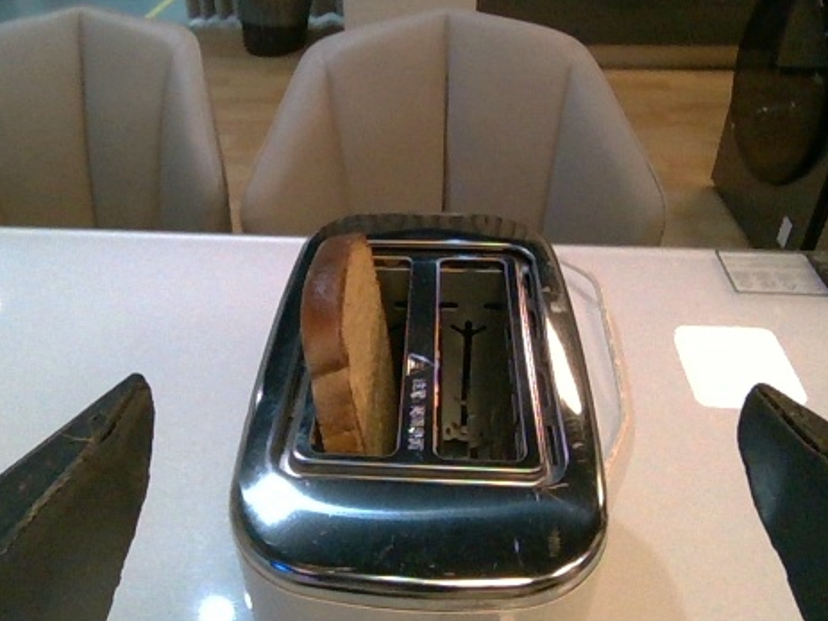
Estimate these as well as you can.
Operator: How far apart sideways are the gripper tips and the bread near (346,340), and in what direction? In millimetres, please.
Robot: left by 26
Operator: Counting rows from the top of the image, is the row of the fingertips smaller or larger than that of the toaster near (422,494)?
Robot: smaller
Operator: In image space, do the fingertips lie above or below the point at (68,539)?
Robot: above
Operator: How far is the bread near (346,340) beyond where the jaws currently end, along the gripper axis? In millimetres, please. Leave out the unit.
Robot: 171
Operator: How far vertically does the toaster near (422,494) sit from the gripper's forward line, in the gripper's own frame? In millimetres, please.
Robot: down by 154
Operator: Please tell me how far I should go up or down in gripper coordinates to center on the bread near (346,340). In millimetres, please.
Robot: down by 121
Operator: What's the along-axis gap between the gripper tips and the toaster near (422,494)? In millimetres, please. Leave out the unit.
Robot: 116
